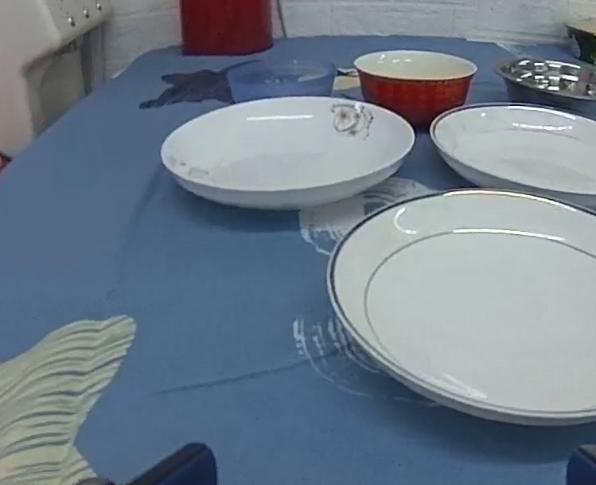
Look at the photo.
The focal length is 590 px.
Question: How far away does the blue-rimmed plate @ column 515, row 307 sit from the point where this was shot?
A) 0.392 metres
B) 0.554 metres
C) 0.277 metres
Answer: C)

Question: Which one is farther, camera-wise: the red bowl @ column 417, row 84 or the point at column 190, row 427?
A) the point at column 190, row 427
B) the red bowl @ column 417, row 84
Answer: B)

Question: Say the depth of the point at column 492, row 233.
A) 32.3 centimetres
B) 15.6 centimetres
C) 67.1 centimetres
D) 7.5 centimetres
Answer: A)

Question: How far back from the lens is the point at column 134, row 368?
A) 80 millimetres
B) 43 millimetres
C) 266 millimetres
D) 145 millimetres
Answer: C)

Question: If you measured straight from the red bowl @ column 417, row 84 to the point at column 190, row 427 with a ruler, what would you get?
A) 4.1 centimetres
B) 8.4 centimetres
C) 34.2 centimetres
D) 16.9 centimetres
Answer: C)

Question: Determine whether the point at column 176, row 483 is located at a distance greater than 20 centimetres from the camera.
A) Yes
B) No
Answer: B)

